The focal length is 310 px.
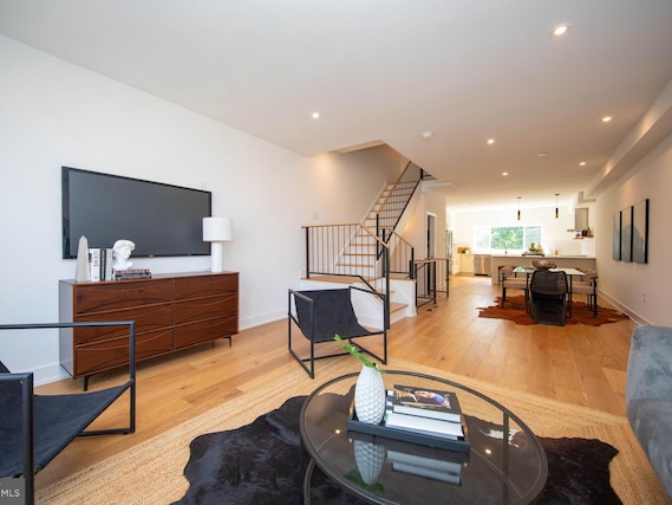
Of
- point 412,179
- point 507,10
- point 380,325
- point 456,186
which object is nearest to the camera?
point 507,10

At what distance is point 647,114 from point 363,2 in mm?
3619

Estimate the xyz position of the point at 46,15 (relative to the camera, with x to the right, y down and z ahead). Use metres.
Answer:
(-2.01, -1.64, 2.06)

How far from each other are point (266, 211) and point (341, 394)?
132 inches

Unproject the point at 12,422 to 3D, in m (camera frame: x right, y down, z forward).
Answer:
(-1.49, 0.78, 1.35)

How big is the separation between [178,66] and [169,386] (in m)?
2.71

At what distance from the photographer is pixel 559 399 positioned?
7.80 ft

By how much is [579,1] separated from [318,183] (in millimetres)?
4093

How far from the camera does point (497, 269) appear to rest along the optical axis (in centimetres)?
928

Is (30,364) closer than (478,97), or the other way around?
(30,364)

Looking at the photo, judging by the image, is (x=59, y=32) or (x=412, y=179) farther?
(x=412, y=179)

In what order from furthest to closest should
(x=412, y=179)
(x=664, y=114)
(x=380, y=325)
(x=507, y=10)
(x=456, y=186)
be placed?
(x=412, y=179)
(x=456, y=186)
(x=380, y=325)
(x=664, y=114)
(x=507, y=10)

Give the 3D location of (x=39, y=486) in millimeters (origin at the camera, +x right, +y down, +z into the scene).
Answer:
(-1406, 1107, 1404)

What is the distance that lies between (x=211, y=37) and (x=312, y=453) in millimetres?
2751

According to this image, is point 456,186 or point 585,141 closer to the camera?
point 585,141

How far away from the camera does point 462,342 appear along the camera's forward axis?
3751mm

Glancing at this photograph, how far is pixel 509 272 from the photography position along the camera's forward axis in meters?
6.05

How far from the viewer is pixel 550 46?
246 cm

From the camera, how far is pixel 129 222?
292 cm

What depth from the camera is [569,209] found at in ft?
36.4

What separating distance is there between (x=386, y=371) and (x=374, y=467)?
697 mm

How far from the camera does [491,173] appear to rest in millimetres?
6462

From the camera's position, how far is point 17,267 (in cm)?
232
